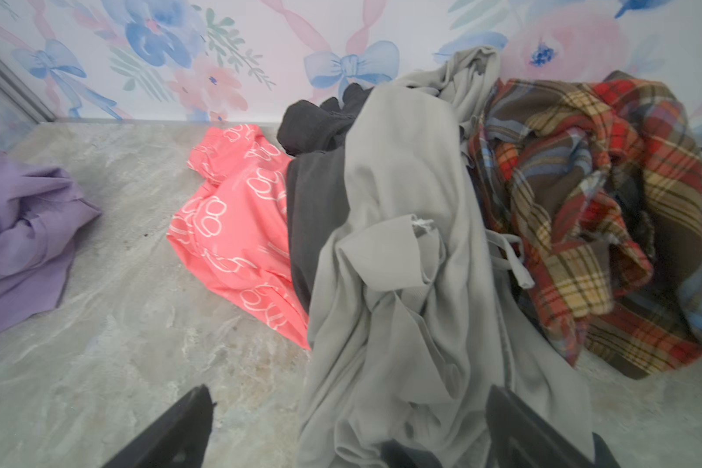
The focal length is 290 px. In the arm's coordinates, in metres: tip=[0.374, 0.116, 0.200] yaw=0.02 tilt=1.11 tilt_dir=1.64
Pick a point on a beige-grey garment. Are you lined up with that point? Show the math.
Beige-grey garment: at (406, 255)
Where the gripper would land, going straight down: (367, 438)
Offset right in the picture ≈ 0.031 m
Offset up in the picture ≈ 0.075 m
Picture right, in the arm's axes = (cos(yaw), sin(yaw)) = (cos(0.02), sin(0.02)) = (1.000, 0.020)
Picture up, in the arm's axes = (-sin(yaw), cos(yaw)) = (-0.020, 1.000)
Move = offset right × picture right + offset up × picture up = 0.031 × (1.000, 0.020) + 0.075 × (-0.020, 1.000) = (0.029, 0.076) m
New position = tip + move = (0.374, 0.116) + (0.029, 0.076) = (0.403, 0.192) m
Length of the move = √(0.029² + 0.076²) = 0.081 m
Lined up (within 0.02 m)? 0.081 ≥ 0.02, so no
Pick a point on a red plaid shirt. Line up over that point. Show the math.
Red plaid shirt: at (609, 210)
Where the gripper would land, going straight down: (367, 438)
Offset right in the picture ≈ 0.192 m
Offset up in the picture ≈ 0.128 m
Picture right, in the arm's axes = (cos(yaw), sin(yaw)) = (cos(0.02), sin(0.02)) = (1.000, 0.020)
Picture up, in the arm's axes = (-sin(yaw), cos(yaw)) = (-0.020, 1.000)
Move = offset right × picture right + offset up × picture up = 0.192 × (1.000, 0.020) + 0.128 × (-0.020, 1.000) = (0.189, 0.132) m
New position = tip + move = (0.374, 0.116) + (0.189, 0.132) = (0.563, 0.248) m
Length of the move = √(0.189² + 0.132²) = 0.231 m
Lined up before moving (within 0.02 m)? 0.231 ≥ 0.02, so no
